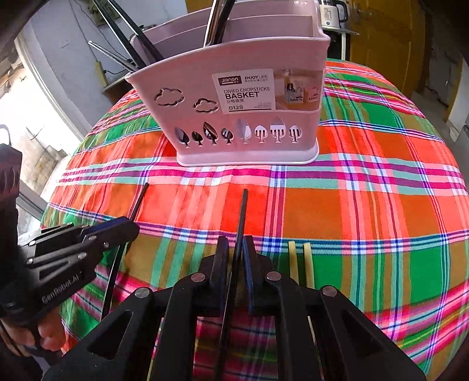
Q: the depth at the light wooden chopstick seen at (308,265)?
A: Approximately 106mm.
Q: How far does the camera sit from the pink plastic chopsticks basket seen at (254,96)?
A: About 107mm.
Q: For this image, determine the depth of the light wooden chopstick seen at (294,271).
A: It's 107mm away.
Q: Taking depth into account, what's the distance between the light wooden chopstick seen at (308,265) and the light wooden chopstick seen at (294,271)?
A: Around 11mm.
